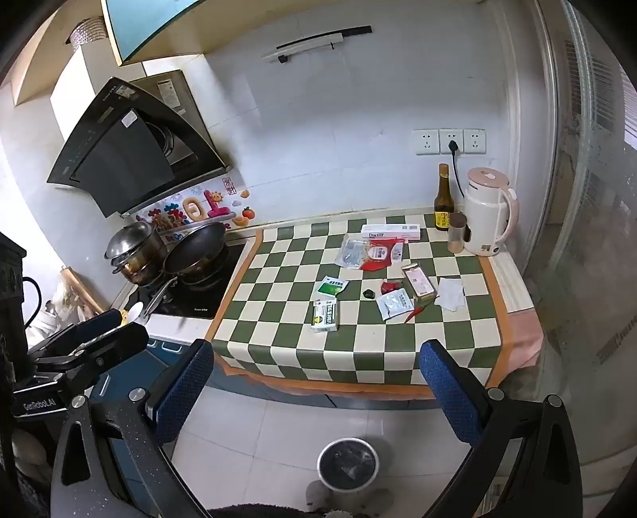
The box at pixel <325, 316> and the spot at <348, 224>: how much farther off is the second one? Roughly is fine. Tell me briefly. Answer: That's about 287 mm.
The spot at <424, 420> to the box at pixel <325, 316>, how far? Roughly is fine. Tell me briefly. Answer: I get 891 mm.
The spot at <226, 397>: less than 2000 mm from camera? Answer: Yes.
Report the depth value at the spot at <424, 420>. Roughly is fine. Tell me briefly. Answer: Roughly 993 mm.
How far from the camera would you say the spot at <215, 446> is? Roughly is fine. Tell me briefly. Answer: That's 1109 mm.
Depth reading at the spot at <120, 183>? Roughly is fine. Tell me briefly. Answer: Around 715 mm.
